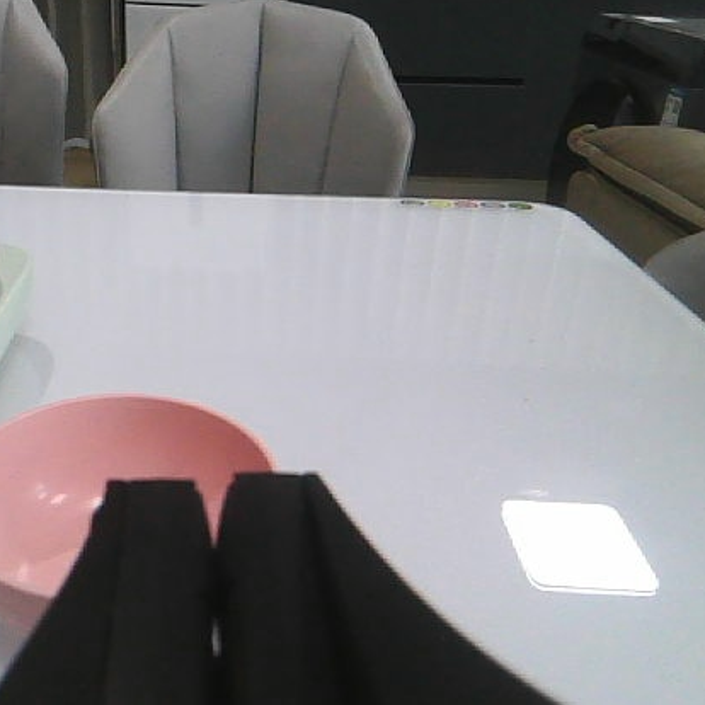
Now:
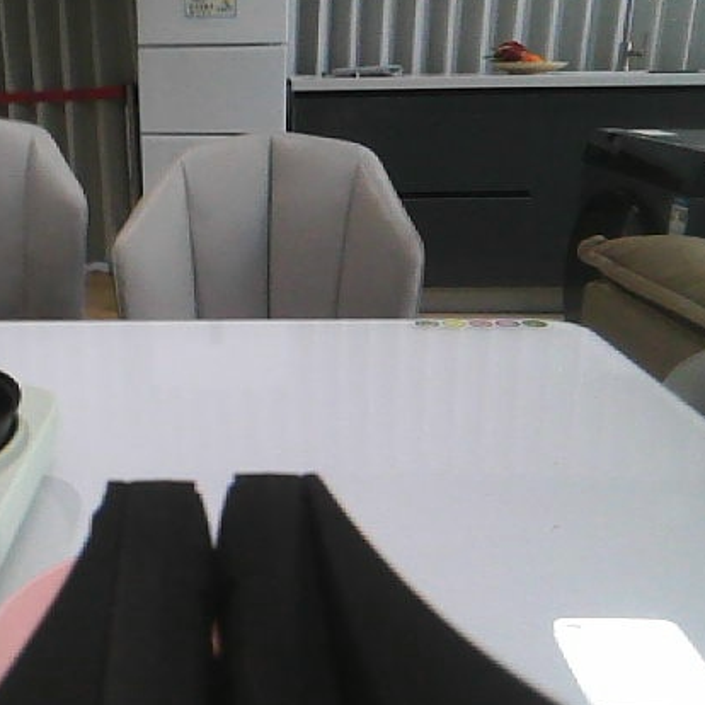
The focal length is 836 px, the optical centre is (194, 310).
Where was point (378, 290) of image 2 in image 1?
[364, 170]
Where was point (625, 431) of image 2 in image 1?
[601, 310]
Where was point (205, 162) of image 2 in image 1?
[191, 28]
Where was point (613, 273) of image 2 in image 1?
[601, 163]
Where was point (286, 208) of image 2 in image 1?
[275, 81]
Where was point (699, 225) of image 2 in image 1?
[692, 117]
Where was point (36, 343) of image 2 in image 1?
[11, 206]
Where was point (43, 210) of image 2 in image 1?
[21, 75]
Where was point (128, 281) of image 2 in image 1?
[108, 150]
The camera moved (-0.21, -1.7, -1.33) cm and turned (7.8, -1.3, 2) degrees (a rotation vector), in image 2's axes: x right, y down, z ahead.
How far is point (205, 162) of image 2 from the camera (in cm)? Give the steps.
Match in image 1: (191, 28)
Lens distortion: small
Corrected for the turn = (191, 28) rotated by (-7.8, 1.3, -2) degrees = (202, 150)
Parallax in y = 150 − 162 = -12 px
Pixels from centre = 150 − 310 = -160 px
Depth = (focal length × move down − pixels from centre × move ahead) ÷ parallax = (836 × (-1.7) − (-160) × (-1.33)) ÷ (-12) = (-1421.2 − 212.8) ÷ (-12) = -1634 ÷ (-12) = 136.2 cm
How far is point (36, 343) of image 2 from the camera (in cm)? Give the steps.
Match in image 1: (11, 206)
Lens distortion: small
Corrected for the turn = (11, 206) rotated by (-7.8, 1.3, -2) degrees = (31, 327)
Parallax in y = 327 − 343 = -16 px
Pixels from centre = 327 − 310 = 17 px
Depth = (focal length × move down − pixels from centre × move ahead) ÷ parallax = (836 × (-1.7) − 17 × (-1.33)) ÷ (-16) = (-1421.2 − (-22.61)) ÷ (-16) = -1398.59 ÷ (-16) = 87.4 cm
